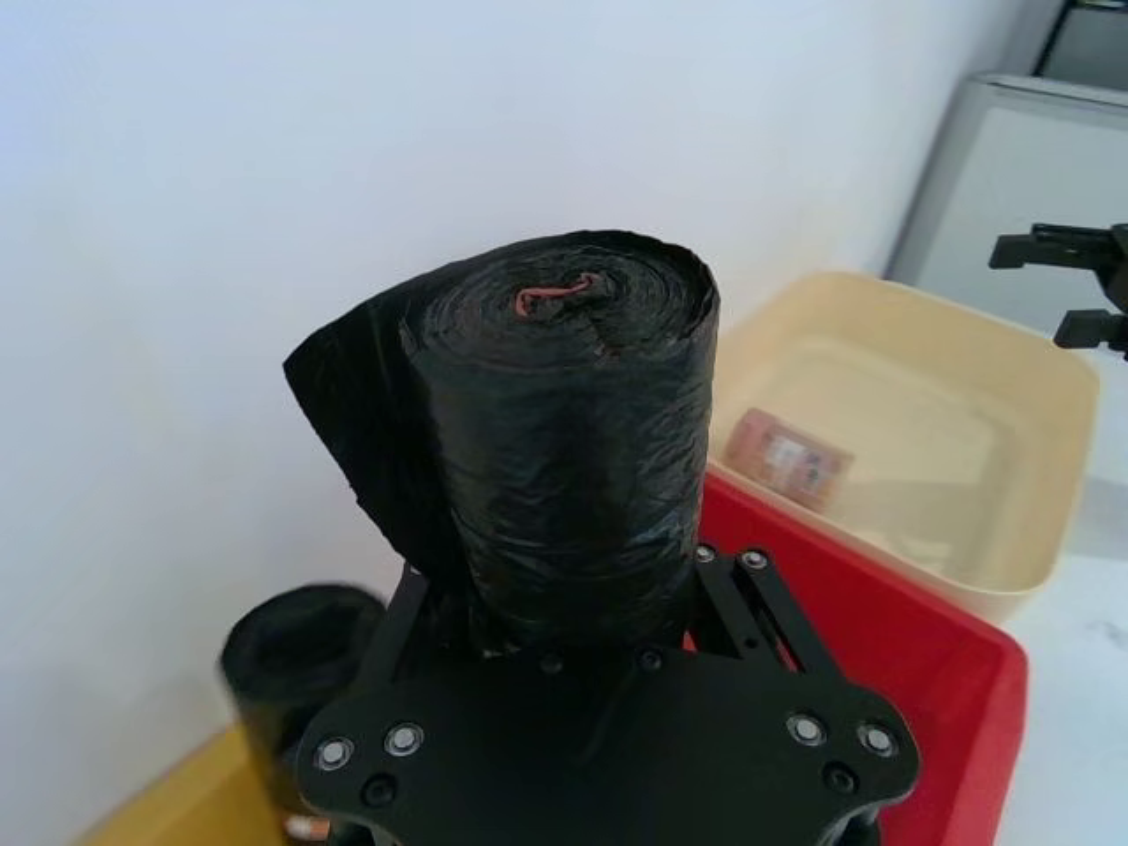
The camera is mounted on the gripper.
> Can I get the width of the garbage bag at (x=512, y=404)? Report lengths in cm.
The physical width of the garbage bag at (x=512, y=404) comes out to 6.1 cm.
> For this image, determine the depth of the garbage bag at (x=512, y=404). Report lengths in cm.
The z-distance from the camera to the garbage bag at (x=512, y=404) is 9.0 cm.
